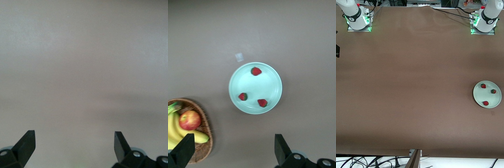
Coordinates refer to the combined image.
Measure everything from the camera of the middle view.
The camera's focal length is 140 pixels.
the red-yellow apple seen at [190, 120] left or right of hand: left
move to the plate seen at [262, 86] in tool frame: 3.2 inches to the right; 1.1 inches up; 14.3 inches forward
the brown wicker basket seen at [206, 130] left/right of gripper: left
